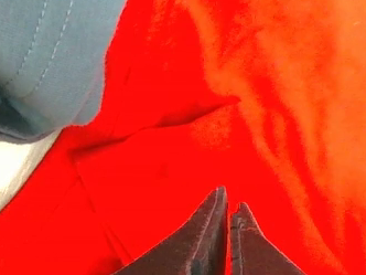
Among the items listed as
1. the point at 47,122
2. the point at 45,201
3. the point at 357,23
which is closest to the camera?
the point at 47,122

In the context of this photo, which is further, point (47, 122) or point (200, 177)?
point (200, 177)

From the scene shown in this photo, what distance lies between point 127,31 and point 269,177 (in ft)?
0.342

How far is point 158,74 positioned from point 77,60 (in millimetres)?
78

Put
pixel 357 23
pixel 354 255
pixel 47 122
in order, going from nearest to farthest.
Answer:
pixel 47 122
pixel 357 23
pixel 354 255

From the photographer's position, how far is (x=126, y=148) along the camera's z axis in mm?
200

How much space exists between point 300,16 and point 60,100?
0.140 metres

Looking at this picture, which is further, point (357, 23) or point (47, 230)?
point (357, 23)

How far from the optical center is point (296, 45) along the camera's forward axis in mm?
221

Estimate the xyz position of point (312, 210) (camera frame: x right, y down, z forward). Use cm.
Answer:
(7.5, 4.2, 24.2)

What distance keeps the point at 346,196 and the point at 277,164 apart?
0.058 m

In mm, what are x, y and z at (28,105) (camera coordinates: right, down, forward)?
(-44, -9, 132)

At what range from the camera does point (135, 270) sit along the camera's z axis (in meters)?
0.088

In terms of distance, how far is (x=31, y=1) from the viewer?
105mm

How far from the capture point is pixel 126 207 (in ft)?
0.683

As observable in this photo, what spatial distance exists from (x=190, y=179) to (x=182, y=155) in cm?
1.4

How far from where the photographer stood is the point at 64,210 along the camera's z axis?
0.660ft

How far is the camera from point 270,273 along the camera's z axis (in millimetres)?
82

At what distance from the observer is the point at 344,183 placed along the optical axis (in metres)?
0.248

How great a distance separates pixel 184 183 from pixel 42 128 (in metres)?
0.086

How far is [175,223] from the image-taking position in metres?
0.218

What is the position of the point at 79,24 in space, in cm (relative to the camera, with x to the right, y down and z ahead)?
(-2.6, -2.8, 11.5)

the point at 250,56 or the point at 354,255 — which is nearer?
the point at 250,56
